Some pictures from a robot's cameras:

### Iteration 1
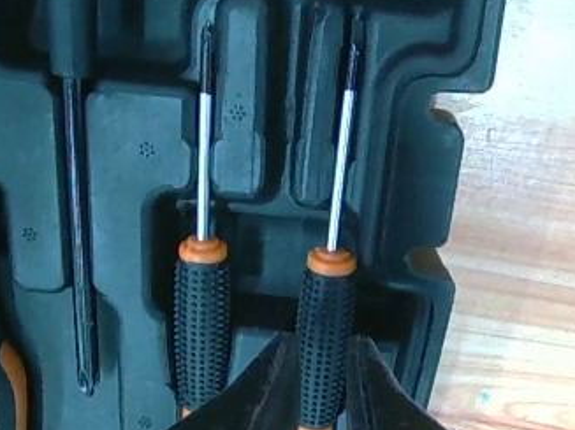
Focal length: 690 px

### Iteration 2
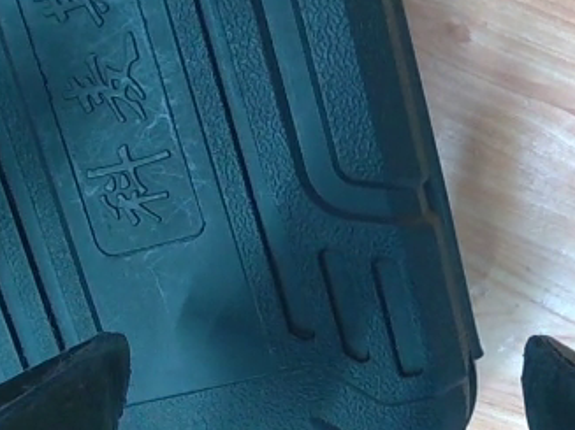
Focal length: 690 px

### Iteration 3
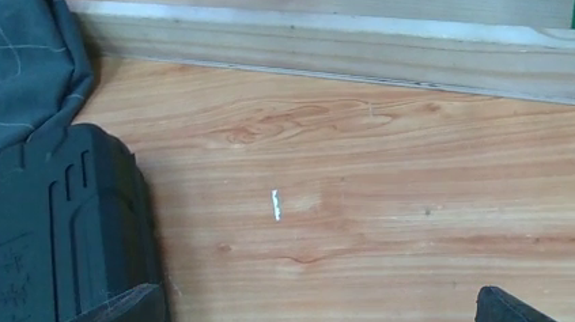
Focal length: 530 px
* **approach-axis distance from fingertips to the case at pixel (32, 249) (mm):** 117
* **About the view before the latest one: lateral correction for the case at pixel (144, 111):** left
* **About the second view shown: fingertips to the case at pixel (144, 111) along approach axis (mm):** 44
